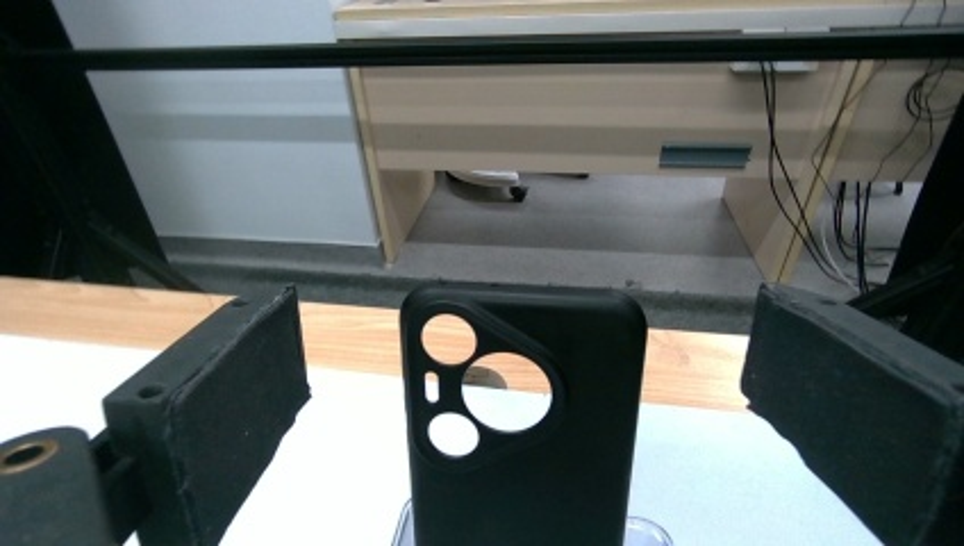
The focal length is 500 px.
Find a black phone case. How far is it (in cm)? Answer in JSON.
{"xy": [533, 490], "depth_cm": 16.8}
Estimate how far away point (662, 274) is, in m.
1.519
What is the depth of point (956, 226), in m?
0.955
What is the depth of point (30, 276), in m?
1.324
